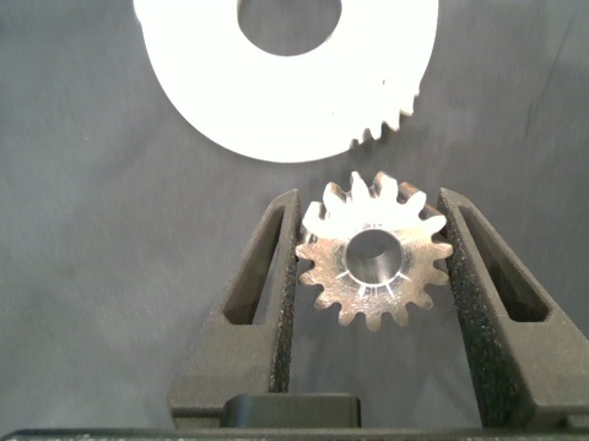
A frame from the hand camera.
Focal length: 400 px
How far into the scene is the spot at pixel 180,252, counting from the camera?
Approximately 21.1 centimeters.

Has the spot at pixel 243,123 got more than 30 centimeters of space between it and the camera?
No.

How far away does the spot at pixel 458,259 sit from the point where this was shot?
Roughly 9.7 centimeters from the viewpoint.

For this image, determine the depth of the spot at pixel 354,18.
Approximately 18.5 centimeters.

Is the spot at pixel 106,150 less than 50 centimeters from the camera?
Yes.

